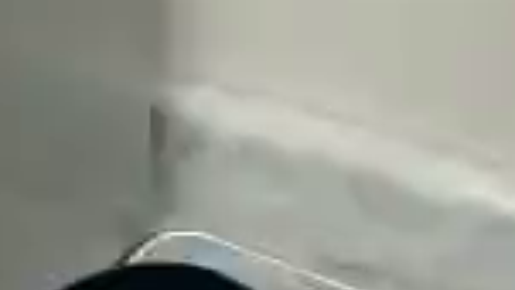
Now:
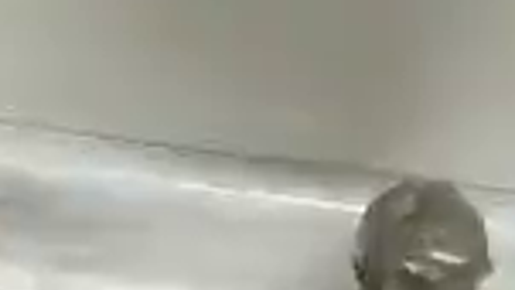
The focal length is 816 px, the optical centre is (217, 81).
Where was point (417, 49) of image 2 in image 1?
out of view
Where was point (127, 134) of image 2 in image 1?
out of view
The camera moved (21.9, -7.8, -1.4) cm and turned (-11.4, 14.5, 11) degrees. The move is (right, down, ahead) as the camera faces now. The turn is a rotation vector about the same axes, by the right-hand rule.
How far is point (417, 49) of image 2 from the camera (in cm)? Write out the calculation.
Match in image 1: out of view, so can't triangulate
Depth ≈ 37.2 cm
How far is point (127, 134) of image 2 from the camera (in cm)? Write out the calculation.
Match in image 1: out of view, so can't triangulate
Depth ≈ 45.0 cm
